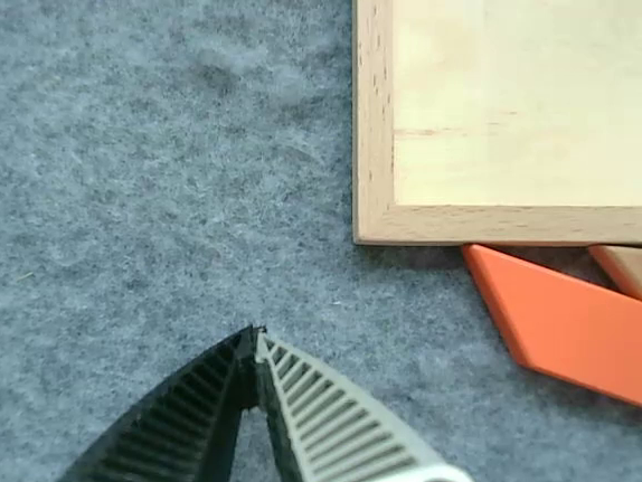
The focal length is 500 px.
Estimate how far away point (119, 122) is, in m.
0.138
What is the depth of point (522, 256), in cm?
13.6
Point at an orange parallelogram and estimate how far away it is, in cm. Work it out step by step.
Location: (565, 325)
Edges: (537, 371), (569, 277)
Apparent size = √((569 - 537)² + (371 - 277)²) = 99 px
True size ≈ 2.5 cm
Distance = focal length · true size / apparent size = 500 · 2.5 / 99 = 12.6 cm
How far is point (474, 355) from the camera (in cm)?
13.5
